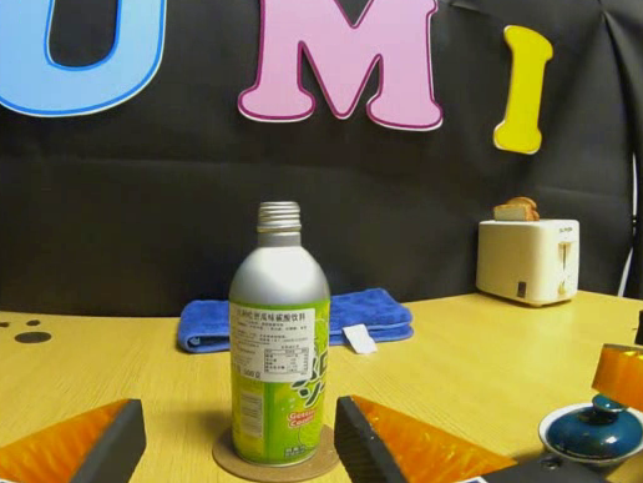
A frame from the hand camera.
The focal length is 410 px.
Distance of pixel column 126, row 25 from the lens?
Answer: 44.1 centimeters.
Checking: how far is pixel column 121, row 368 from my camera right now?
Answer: 39.3 centimeters.
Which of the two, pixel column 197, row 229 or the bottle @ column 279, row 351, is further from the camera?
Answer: Pixel column 197, row 229.
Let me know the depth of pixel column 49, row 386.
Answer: 31.9 centimeters.
